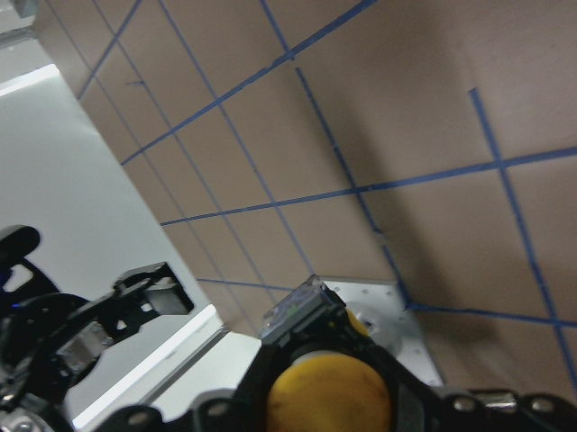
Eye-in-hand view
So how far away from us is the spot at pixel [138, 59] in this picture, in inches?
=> approx. 36.3 inches
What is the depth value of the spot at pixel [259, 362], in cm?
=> approx. 14.0 centimetres
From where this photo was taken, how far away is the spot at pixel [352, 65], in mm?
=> approx. 562 millimetres
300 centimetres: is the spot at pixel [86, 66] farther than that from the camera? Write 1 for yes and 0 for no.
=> 0
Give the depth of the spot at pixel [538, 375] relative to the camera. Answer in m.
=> approx. 0.641 metres
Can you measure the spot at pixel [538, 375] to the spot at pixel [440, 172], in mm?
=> approx. 363 millimetres
